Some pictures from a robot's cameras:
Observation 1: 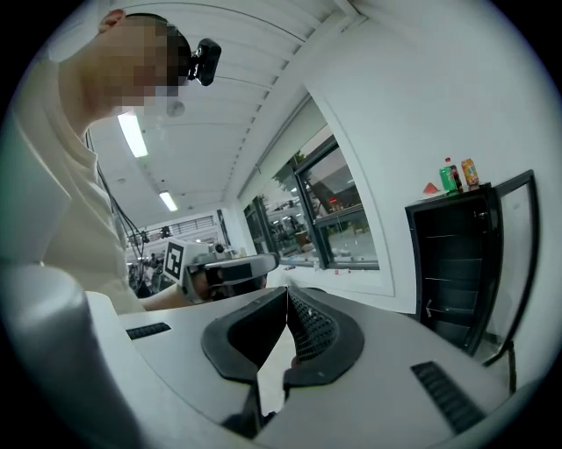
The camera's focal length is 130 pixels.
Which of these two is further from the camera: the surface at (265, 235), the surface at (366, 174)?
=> surface at (265, 235)
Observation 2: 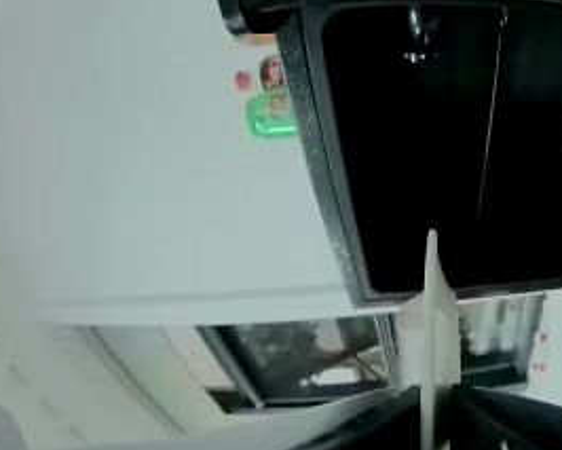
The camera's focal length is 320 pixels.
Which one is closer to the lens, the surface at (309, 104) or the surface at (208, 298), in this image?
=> surface at (309, 104)
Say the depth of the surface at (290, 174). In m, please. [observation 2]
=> 0.70
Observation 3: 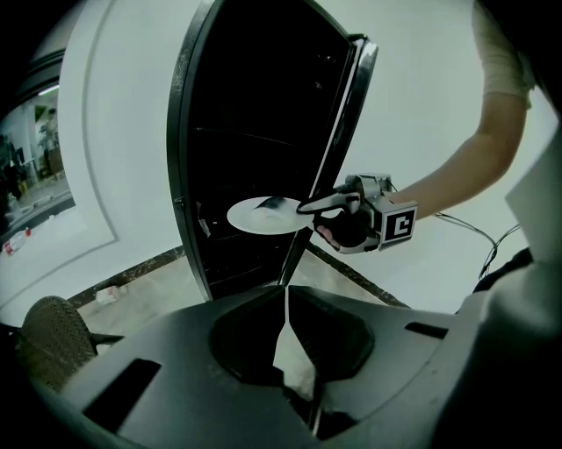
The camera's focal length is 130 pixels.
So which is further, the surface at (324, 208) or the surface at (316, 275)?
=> surface at (316, 275)
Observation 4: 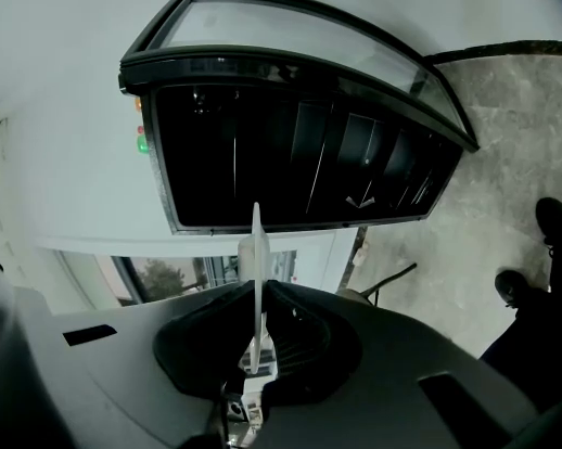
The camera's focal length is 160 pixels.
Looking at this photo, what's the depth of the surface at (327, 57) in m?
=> 0.16
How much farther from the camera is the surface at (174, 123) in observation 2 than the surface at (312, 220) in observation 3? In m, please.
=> 0.47
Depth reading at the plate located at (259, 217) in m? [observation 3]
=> 0.22
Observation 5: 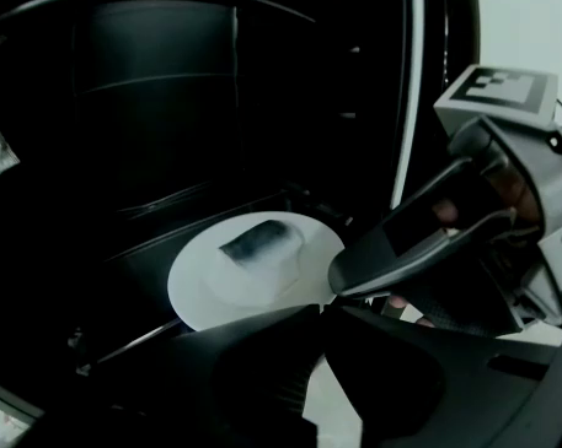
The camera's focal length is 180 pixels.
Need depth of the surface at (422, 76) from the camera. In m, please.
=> 0.12
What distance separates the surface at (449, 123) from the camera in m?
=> 0.06
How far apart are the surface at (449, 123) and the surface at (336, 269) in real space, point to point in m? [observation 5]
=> 0.10
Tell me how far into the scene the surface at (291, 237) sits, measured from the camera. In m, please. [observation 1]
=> 2.34
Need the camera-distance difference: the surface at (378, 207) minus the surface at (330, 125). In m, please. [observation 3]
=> -0.15
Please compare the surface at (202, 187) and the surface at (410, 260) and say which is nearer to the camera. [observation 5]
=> surface at (410, 260)
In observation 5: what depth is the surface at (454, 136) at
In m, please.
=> 0.05
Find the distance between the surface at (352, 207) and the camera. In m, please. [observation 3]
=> 0.21
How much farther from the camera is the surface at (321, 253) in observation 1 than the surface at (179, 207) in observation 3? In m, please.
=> 1.58
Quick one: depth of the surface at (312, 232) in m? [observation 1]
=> 1.82
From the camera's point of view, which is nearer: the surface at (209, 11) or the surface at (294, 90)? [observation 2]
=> surface at (294, 90)
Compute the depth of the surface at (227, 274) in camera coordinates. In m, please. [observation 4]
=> 1.29
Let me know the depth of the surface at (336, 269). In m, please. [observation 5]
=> 0.11
